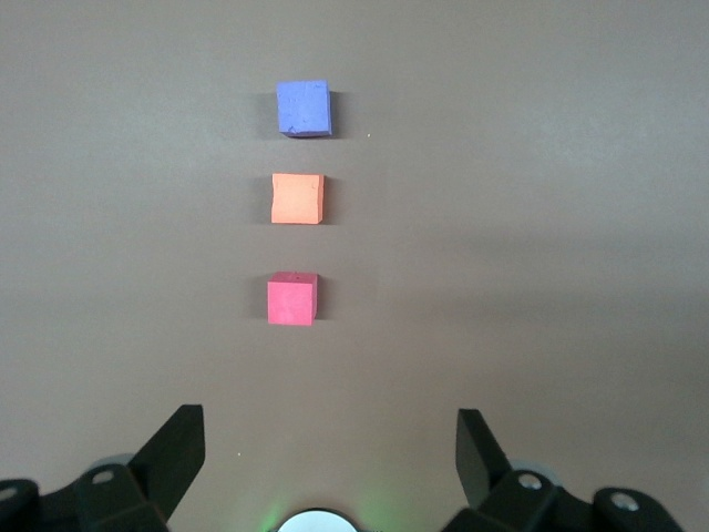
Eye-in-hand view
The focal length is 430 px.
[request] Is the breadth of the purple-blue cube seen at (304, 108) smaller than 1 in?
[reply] No.
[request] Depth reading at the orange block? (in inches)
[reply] 21.4 in.
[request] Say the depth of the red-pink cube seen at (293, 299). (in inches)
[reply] 22.5 in.
